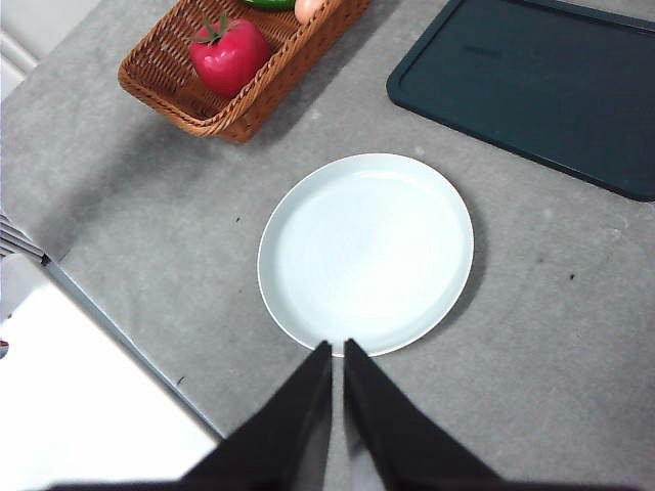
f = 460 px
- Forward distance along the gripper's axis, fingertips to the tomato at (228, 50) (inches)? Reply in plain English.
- The forward distance from the fingertips along the approach axis to the tomato at (228, 50) is 16.4 inches.
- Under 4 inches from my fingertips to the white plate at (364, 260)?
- nope
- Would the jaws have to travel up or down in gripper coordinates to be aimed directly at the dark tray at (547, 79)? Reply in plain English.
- For pointing at the dark tray at (547, 79), the required vertical shift in the gripper frame is up.
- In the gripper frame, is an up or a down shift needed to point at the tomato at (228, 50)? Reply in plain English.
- In the gripper's frame, the vertical direction toward the tomato at (228, 50) is up.
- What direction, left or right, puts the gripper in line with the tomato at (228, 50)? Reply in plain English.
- Aligning the TCP with the tomato at (228, 50) requires a shift to the left.
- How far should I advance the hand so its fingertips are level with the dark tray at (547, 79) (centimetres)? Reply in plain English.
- Ignoring sideways offset, the dark tray at (547, 79) is ahead of the fingertips along the approach axis by 33.5 centimetres.
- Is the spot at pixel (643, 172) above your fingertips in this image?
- Yep.
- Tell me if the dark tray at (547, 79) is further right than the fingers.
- yep
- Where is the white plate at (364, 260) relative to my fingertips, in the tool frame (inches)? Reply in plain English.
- In the end effector's own frame, reaching the white plate at (364, 260) takes a move of 1.0 inches right, 3.3 inches down and 10.2 inches forward.
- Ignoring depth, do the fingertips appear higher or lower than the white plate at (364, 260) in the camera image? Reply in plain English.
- The fingertips are lower in the camera image.
